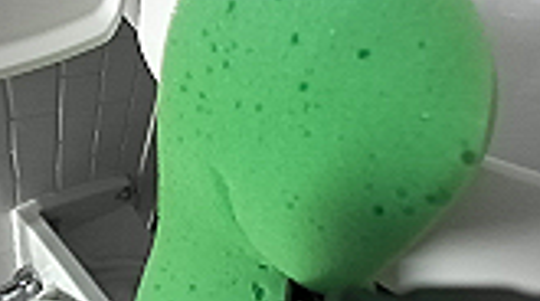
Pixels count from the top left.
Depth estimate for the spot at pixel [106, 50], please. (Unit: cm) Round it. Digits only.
56
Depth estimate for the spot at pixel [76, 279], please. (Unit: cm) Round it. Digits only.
56
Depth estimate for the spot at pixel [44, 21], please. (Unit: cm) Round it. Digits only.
18
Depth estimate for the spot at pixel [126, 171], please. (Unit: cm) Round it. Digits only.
84
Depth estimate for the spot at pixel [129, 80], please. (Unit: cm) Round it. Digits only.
65
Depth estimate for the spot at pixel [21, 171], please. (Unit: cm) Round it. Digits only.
58
